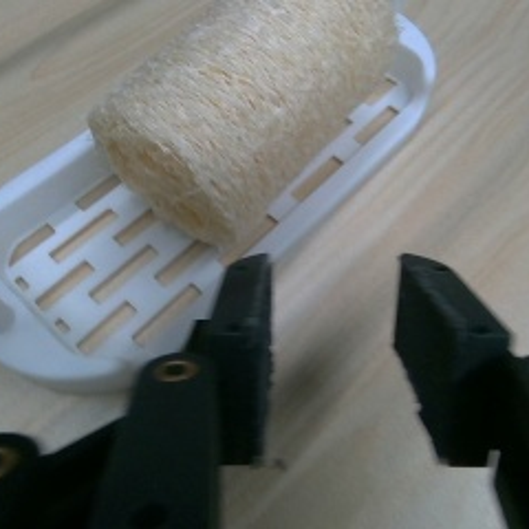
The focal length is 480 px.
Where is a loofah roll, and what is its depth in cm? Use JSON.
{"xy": [252, 104], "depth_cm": 10.8}
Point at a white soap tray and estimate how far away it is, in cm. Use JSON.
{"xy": [62, 283], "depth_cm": 13.3}
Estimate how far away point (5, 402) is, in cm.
12.0
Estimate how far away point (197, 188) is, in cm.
10.6
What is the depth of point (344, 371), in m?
0.129
